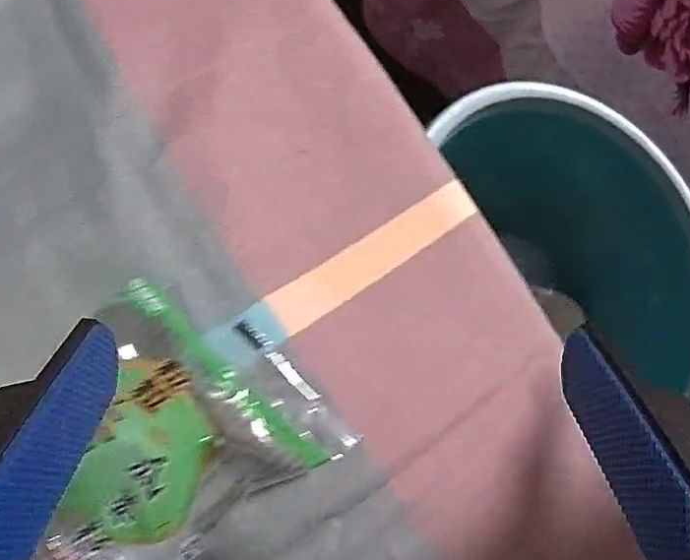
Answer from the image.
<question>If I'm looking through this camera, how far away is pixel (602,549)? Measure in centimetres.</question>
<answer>Approximately 20.7 centimetres.</answer>
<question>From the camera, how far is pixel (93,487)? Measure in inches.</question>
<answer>Approximately 5.4 inches.</answer>
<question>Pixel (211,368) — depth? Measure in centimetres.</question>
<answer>Approximately 17.0 centimetres.</answer>
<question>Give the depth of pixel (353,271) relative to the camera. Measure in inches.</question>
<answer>Approximately 8.3 inches.</answer>
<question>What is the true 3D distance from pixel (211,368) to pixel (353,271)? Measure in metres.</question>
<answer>Approximately 0.064 metres.</answer>
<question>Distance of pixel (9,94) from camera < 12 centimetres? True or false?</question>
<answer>False.</answer>
